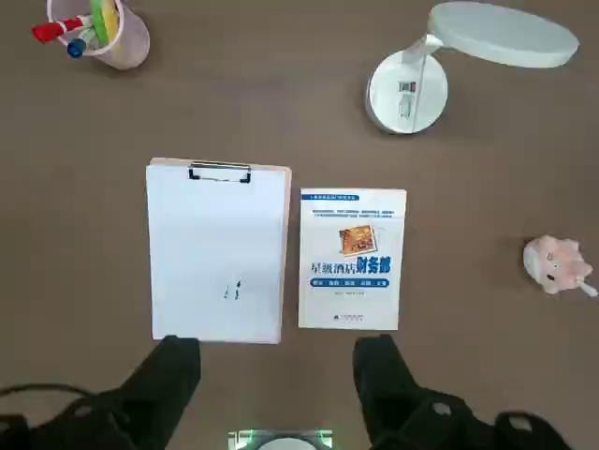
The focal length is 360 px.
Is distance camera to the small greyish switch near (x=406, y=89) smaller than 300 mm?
no
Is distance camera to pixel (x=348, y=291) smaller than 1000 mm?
yes
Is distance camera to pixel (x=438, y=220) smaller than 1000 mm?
yes
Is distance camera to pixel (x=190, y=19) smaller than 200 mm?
no
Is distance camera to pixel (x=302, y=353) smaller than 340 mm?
no
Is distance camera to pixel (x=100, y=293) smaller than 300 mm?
no
